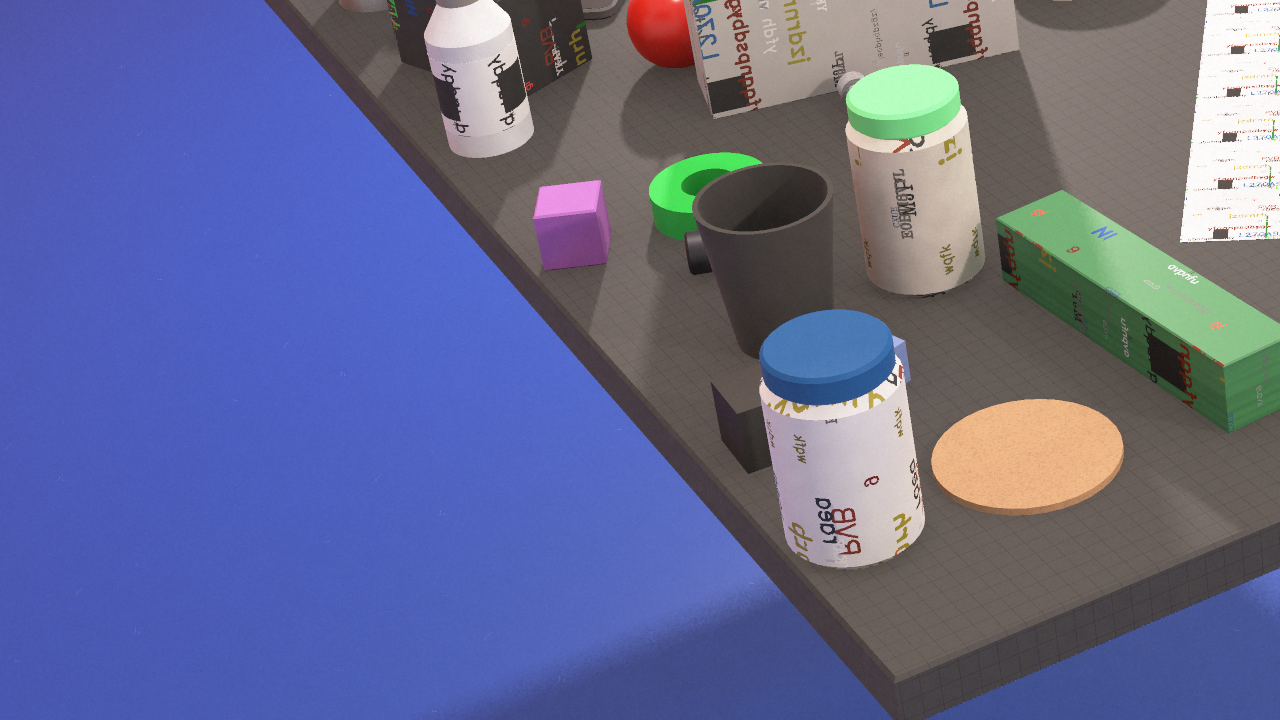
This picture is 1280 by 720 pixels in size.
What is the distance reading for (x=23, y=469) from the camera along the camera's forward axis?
2.898 m

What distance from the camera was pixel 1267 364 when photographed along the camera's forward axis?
4.657ft

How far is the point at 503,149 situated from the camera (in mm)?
1809

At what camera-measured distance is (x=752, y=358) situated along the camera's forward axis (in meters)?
1.561

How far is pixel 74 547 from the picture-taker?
9.065ft

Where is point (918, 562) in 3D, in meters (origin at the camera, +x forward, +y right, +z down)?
(1.383, 0.131, 0.095)

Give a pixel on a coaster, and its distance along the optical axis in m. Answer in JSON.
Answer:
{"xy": [1027, 457], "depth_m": 1.433}

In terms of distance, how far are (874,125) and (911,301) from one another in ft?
0.354

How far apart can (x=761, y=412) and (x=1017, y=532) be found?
0.481 feet

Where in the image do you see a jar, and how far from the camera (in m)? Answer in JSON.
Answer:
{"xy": [840, 439], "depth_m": 1.340}

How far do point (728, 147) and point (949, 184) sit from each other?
251 millimetres

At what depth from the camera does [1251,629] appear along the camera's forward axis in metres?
2.363

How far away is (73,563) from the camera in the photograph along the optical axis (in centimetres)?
274.0

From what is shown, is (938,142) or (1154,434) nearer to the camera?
(1154,434)

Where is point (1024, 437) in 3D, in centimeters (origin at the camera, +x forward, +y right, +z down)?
(144.8, 19.0, 3.8)

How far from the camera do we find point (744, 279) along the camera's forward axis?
59.93 inches

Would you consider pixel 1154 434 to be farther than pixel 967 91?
No

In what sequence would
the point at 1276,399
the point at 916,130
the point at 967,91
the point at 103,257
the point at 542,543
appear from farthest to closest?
the point at 103,257 → the point at 542,543 → the point at 967,91 → the point at 916,130 → the point at 1276,399

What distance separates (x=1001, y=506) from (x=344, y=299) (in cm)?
174.6
